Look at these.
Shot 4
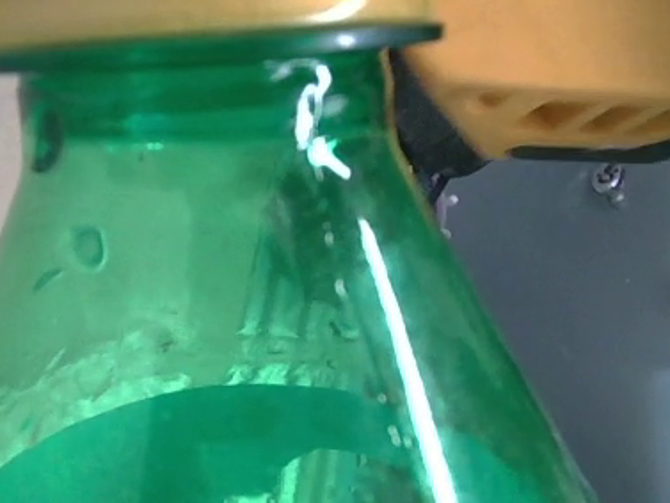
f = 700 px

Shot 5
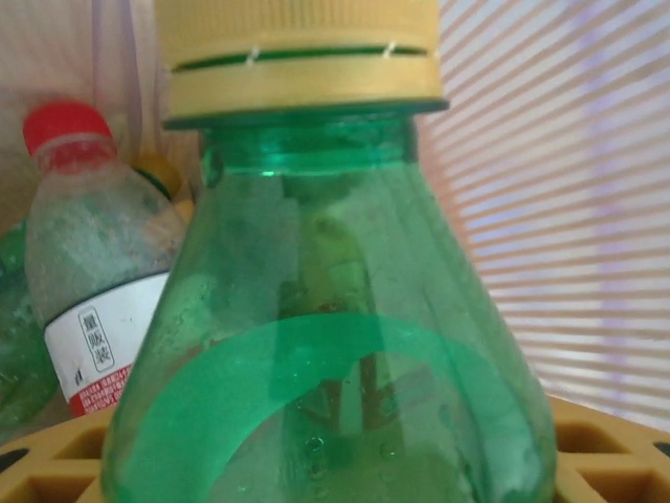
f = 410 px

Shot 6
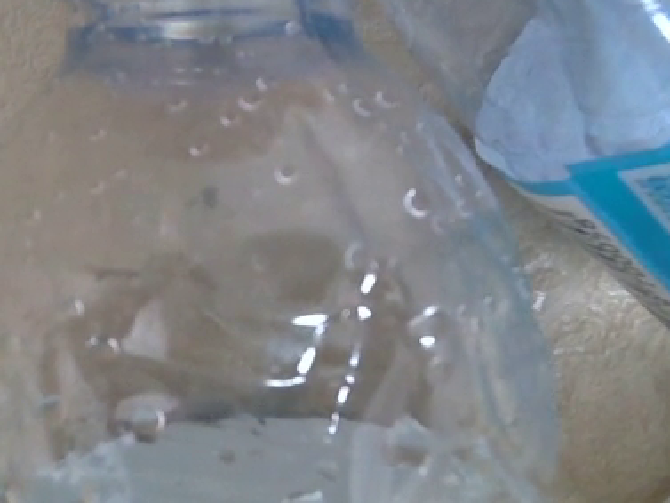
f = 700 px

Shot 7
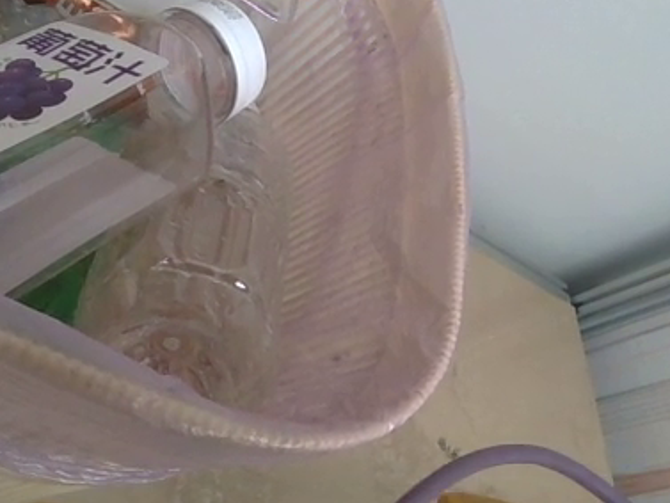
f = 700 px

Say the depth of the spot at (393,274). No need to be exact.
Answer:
around 22 cm
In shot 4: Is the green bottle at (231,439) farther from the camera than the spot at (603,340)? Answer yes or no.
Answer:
no
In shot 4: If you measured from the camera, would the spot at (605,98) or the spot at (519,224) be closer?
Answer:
the spot at (605,98)
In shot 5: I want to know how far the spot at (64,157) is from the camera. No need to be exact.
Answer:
around 15 cm
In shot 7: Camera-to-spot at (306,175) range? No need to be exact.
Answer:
around 27 cm
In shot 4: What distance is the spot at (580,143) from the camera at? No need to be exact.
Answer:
around 13 cm
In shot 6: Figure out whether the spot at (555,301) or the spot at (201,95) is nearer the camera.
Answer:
the spot at (201,95)
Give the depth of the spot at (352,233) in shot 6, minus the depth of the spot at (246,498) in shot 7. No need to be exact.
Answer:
-43 cm
